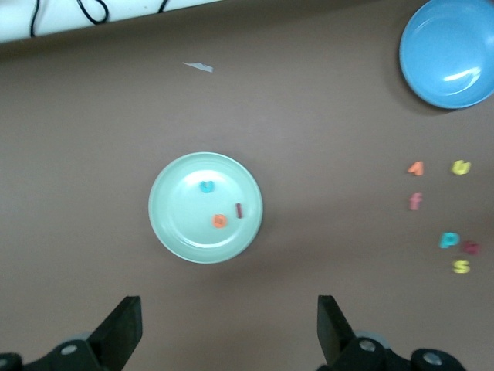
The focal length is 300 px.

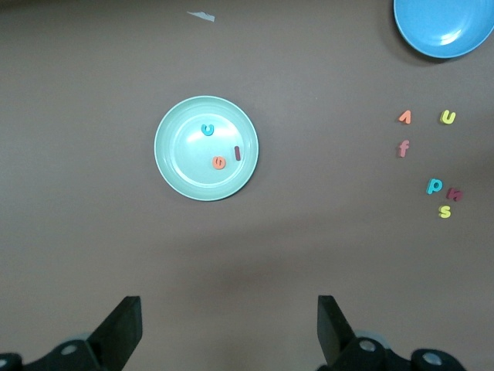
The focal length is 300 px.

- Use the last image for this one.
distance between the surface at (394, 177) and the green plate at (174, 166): 43.8 cm.
